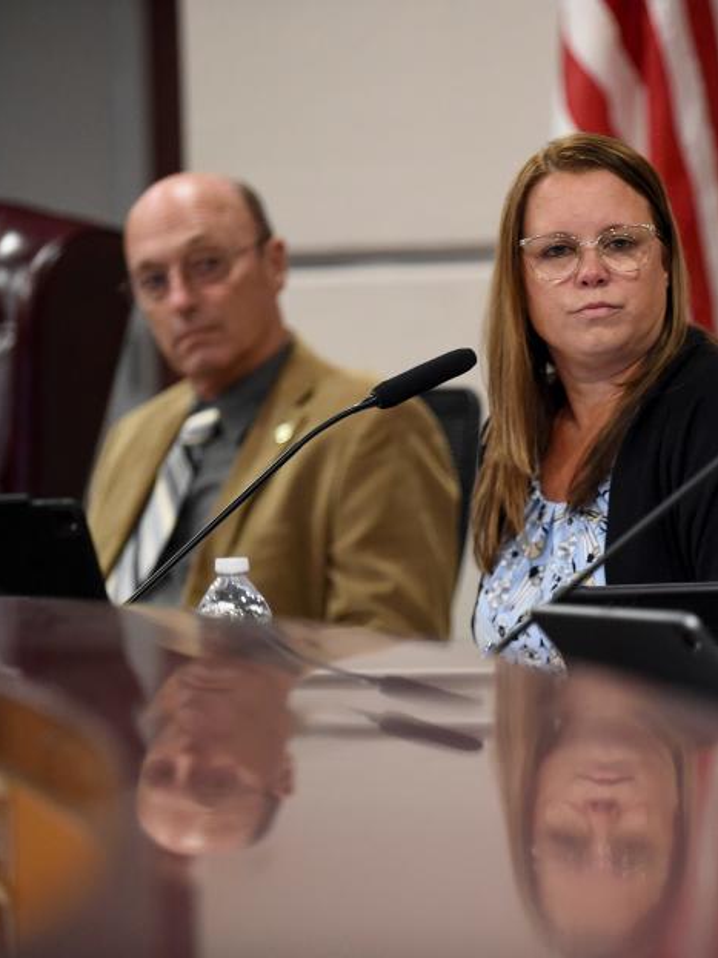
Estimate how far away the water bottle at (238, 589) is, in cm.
625.5
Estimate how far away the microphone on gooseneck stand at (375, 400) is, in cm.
611.6
